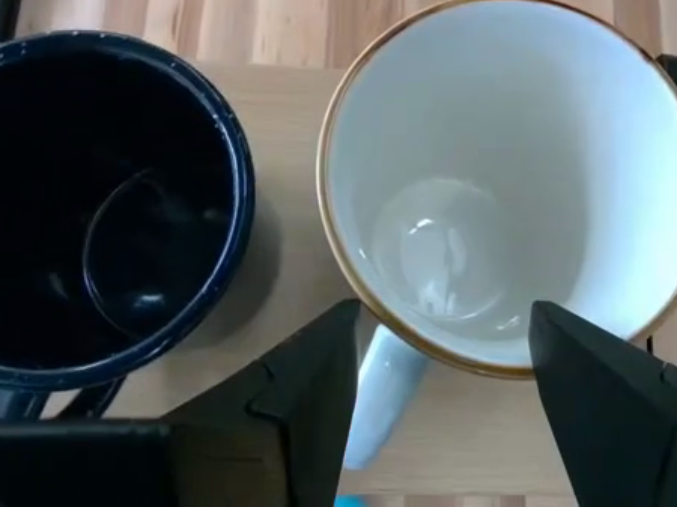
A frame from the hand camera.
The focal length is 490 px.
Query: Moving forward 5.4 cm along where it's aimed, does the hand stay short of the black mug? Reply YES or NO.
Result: YES.
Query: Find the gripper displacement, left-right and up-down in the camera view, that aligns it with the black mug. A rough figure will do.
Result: 15 cm to the left; 0 cm up.
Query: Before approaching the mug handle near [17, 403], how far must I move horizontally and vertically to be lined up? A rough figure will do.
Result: 13 cm to the left; 4 cm down.
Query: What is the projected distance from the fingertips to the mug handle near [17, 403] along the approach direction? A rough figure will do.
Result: Approx. 2 cm.
